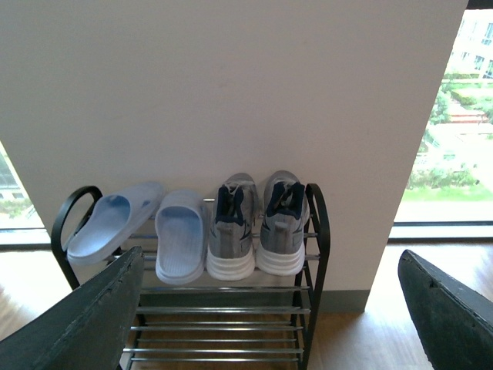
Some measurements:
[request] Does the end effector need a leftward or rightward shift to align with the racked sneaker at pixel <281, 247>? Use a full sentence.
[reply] Aligning the TCP with the racked sneaker at pixel <281, 247> requires a shift to the right.
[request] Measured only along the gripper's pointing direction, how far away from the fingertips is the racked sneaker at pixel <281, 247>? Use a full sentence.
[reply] The approach-axis offset between the TCP and the racked sneaker at pixel <281, 247> is 31 cm.
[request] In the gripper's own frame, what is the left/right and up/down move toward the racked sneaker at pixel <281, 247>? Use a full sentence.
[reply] The sideways and vertical offset from the gripper's axis to the racked sneaker at pixel <281, 247> is 5 cm to the right and 26 cm down.
